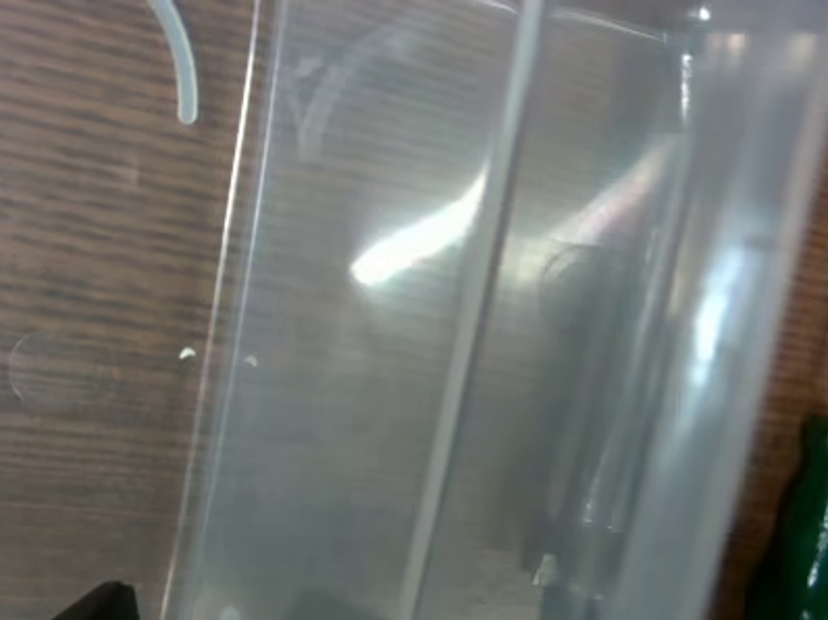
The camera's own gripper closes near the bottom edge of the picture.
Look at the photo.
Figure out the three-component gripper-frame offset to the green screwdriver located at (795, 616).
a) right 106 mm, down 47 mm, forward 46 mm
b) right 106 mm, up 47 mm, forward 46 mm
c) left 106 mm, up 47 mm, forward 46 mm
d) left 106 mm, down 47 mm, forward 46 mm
a)
